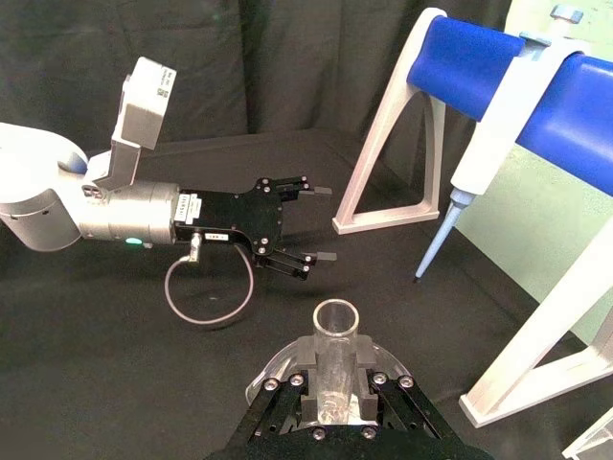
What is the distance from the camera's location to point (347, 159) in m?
0.71

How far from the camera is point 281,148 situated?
732 mm

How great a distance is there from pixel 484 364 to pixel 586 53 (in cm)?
28.1

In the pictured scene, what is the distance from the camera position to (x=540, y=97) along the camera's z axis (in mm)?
272

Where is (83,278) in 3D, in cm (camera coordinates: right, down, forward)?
(-25.3, 5.4, 42.7)

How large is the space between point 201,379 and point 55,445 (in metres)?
0.12

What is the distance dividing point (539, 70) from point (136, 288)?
42.5 cm

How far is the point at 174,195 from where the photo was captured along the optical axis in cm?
33.8

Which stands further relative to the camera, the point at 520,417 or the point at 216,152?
the point at 216,152

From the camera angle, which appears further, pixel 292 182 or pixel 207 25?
pixel 207 25

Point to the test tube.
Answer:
(335, 350)

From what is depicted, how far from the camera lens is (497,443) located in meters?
0.31

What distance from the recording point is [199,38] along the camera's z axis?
2.049 ft

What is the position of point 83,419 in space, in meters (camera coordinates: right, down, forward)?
(-0.182, 0.155, 0.307)

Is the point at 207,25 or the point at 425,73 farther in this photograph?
the point at 207,25

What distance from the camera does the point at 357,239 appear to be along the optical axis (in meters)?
0.52

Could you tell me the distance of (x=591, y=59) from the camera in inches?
10.05

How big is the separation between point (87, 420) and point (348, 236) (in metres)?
0.35
